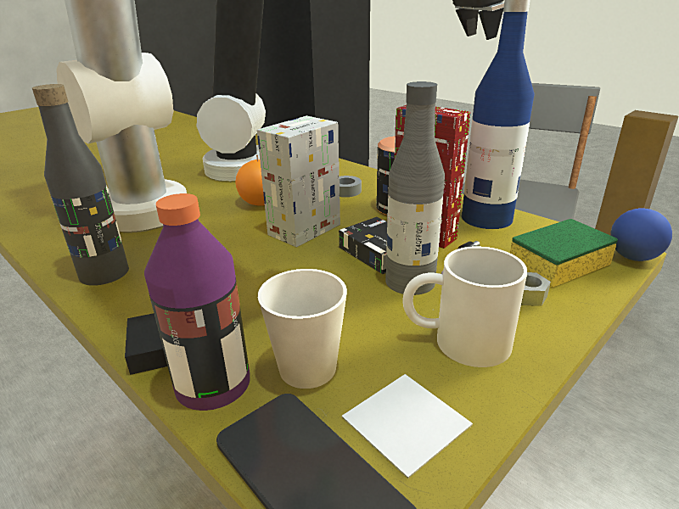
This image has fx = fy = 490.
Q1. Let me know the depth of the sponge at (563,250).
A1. 22.8 inches or so.

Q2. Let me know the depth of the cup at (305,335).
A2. 15.8 inches or so.

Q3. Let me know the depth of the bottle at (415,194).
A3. 20.0 inches or so.

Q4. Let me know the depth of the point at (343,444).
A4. 14.9 inches or so.

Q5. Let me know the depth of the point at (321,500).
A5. 13.3 inches or so.

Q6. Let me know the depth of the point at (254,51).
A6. 32.8 inches or so.

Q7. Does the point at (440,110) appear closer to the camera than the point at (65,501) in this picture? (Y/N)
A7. Y.

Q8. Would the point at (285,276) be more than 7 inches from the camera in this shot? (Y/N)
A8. Y.

